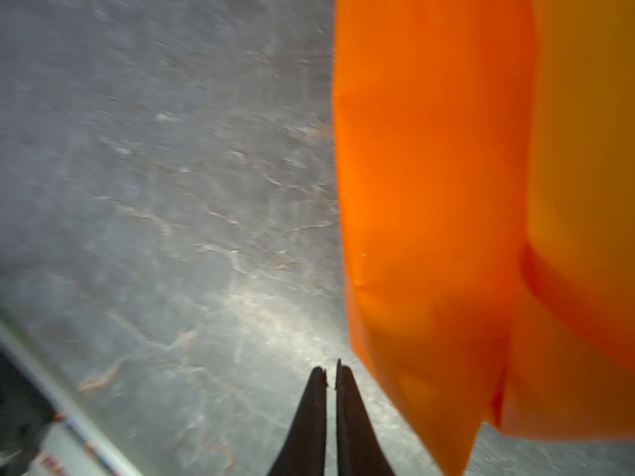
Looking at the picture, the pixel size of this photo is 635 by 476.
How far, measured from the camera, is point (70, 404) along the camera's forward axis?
8.37 inches

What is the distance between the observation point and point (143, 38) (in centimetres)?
21.0

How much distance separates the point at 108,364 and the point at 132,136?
15.9 cm

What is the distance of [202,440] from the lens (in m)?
0.185

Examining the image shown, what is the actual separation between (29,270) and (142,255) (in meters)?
0.108

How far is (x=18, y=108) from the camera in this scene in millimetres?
238

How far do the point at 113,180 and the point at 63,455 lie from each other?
19.6 cm

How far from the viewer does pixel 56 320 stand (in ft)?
0.717

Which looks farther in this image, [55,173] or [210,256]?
[55,173]

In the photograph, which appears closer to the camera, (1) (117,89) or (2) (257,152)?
(2) (257,152)

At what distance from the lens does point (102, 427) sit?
20.5cm

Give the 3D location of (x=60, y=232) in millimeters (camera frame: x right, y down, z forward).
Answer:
(-203, -4, 221)

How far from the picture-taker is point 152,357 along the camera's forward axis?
7.74 inches

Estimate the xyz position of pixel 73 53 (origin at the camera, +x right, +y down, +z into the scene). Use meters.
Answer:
(-0.201, -0.143, 0.226)

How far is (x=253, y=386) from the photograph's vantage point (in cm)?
17.8

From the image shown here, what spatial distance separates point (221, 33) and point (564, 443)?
315 millimetres

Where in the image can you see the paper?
[439,206]

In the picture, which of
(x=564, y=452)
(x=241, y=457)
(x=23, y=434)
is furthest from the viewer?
(x=23, y=434)
